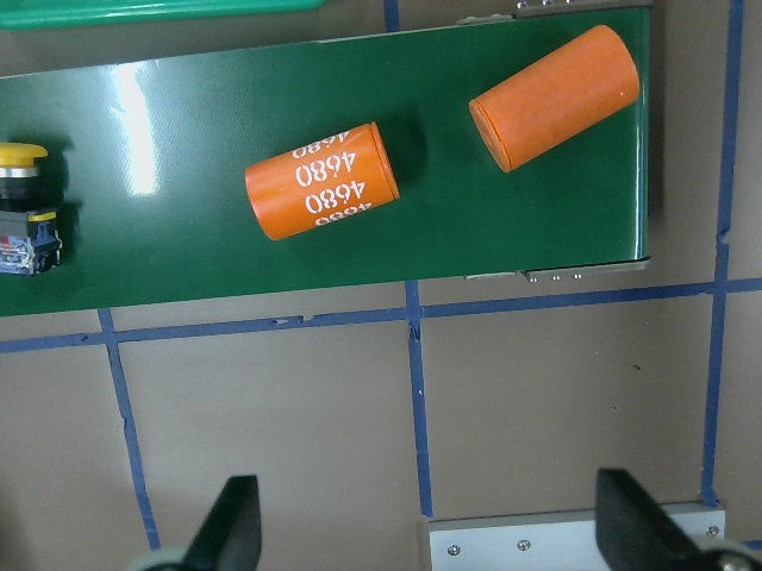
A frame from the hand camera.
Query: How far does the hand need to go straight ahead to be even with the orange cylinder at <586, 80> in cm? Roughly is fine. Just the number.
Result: 16
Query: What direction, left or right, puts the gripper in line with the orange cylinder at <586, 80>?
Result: right
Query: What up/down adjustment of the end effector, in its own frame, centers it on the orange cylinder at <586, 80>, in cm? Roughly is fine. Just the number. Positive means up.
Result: 15
